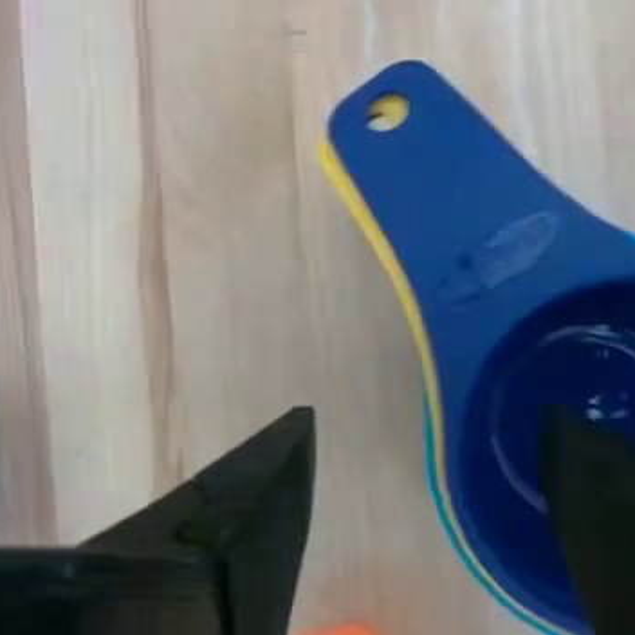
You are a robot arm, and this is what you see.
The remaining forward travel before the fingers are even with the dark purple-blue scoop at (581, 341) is 3.9cm.
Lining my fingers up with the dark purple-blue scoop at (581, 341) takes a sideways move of 4.3cm to the right.
